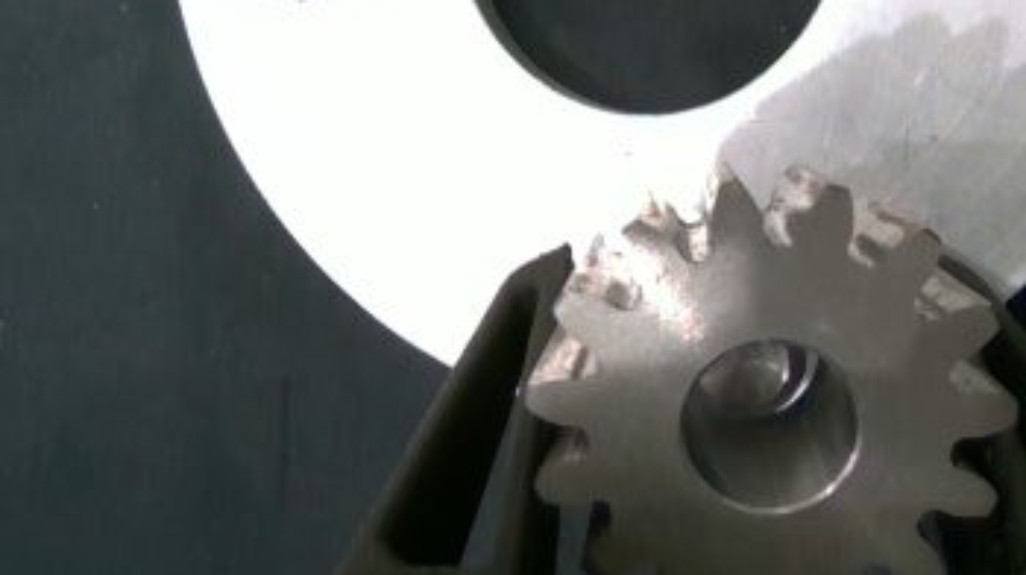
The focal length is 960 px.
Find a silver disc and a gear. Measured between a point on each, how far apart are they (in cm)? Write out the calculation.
Silver disc: pixel (965, 89), depth ~ 12.1 cm
Gear: pixel (751, 441), depth ~ 9.4 cm
Difference across the image ~ 5.1 cm
Depth difference = 12.1 - 9.4 = 2.7 cm
Total distance = sqrt(difference across the image**2 + depth difference**2) = sqrt(5.1**2 + 2.7**2) = 5.8 cm
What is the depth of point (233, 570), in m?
0.168
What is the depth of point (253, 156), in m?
0.136
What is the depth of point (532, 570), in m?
0.085
